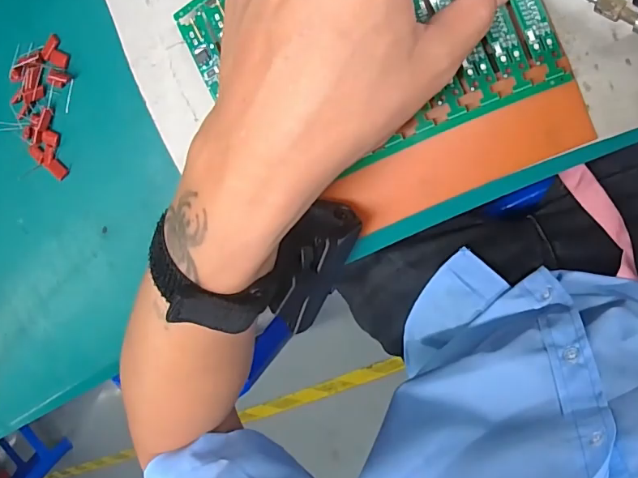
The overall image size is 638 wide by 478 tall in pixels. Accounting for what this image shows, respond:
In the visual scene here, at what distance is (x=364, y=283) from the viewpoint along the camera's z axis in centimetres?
49.8

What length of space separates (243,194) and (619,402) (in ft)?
0.917

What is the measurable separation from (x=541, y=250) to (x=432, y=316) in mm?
124

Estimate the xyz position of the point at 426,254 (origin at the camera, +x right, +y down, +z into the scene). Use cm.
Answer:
(10.3, 1.5, 47.2)

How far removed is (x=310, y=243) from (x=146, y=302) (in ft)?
0.289

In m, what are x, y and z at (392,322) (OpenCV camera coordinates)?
(0.075, 0.085, 0.502)

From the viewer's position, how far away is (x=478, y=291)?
0.446m

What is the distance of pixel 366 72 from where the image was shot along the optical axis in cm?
16.1

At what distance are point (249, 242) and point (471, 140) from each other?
121 millimetres

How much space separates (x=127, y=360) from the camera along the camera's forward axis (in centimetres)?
27.2

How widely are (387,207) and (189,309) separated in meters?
0.115

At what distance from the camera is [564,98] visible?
0.707 ft

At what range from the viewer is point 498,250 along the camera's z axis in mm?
453

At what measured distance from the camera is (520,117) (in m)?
0.225

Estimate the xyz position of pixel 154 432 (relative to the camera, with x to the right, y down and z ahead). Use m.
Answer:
(-0.109, 0.113, 0.281)

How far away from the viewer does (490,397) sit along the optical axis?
1.111 ft

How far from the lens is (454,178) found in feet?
0.801
